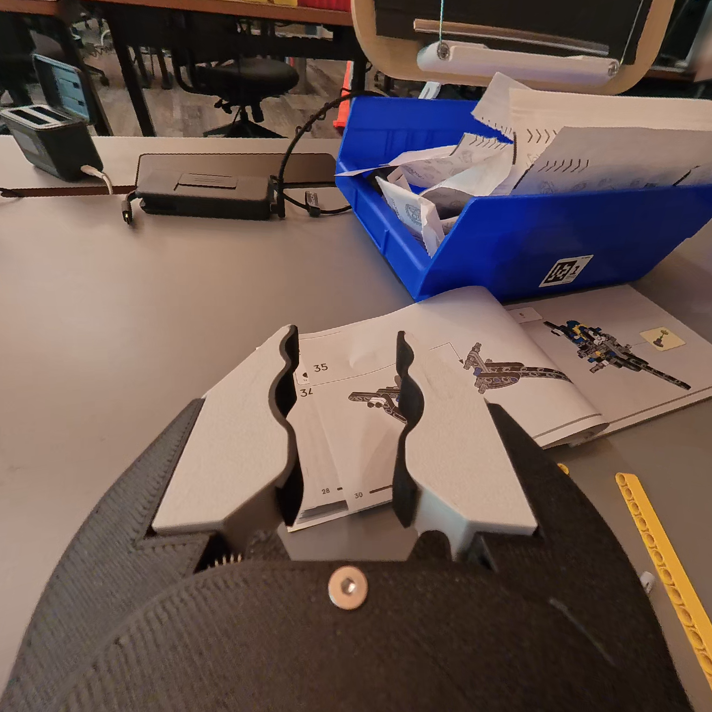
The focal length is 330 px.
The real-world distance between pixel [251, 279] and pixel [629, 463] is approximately 30.6 centimetres.
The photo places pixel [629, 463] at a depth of 20.5 centimetres.
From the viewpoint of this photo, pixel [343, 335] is 24.6 centimetres away.
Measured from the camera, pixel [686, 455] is 21.3 centimetres away.
